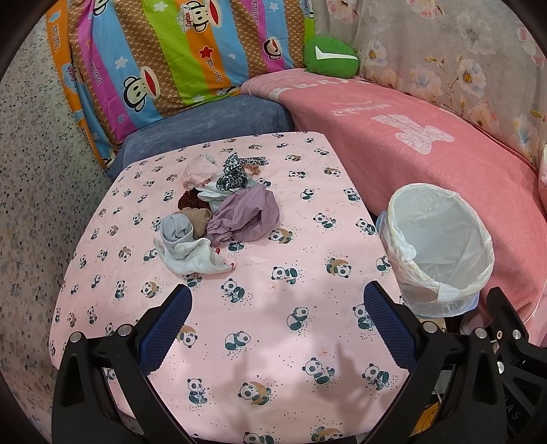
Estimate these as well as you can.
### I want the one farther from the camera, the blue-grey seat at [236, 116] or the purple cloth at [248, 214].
I think the blue-grey seat.

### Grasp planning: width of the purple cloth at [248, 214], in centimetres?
Best guess: 7.4 cm.

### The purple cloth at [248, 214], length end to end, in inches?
4.4 in or so.

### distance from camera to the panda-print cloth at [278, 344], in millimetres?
That's 216 mm.

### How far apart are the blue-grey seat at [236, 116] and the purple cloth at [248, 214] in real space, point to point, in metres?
I get 0.639 m.

